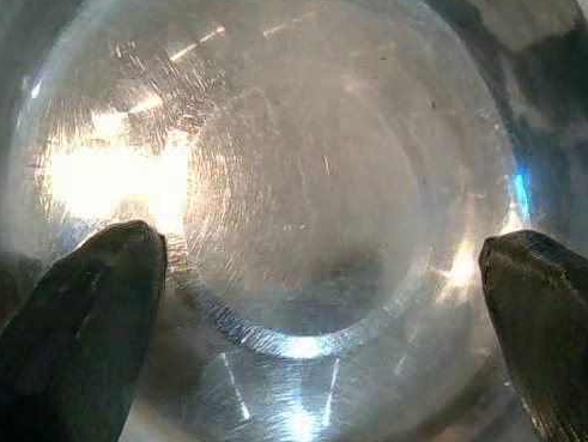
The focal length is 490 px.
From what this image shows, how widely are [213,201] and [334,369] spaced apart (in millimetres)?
51

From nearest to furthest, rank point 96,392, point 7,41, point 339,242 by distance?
point 96,392 → point 7,41 → point 339,242

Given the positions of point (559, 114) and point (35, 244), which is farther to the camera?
point (559, 114)

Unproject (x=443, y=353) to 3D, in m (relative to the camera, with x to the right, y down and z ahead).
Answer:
(0.039, 0.034, 0.124)

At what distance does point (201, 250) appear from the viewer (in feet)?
0.383

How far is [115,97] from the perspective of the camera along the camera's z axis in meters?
0.111

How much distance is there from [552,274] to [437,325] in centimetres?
5.4

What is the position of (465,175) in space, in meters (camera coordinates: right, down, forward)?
(0.047, -0.012, 0.132)

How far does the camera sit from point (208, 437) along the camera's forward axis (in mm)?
119

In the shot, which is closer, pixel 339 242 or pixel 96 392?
pixel 96 392

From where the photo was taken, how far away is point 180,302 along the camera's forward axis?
116mm

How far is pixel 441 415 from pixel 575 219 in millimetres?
72

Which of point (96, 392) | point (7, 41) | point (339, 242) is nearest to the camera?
point (96, 392)

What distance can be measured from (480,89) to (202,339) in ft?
0.332

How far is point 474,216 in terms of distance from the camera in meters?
0.129

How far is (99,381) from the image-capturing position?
7.1 cm

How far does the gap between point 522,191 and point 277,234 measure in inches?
2.80

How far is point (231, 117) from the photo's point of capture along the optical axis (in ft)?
0.390

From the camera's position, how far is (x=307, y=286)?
0.392ft

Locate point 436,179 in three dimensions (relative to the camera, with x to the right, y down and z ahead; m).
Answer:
(0.039, -0.011, 0.132)

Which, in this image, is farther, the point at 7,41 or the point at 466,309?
the point at 466,309

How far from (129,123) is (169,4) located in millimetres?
32

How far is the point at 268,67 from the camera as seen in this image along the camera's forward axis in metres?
0.123
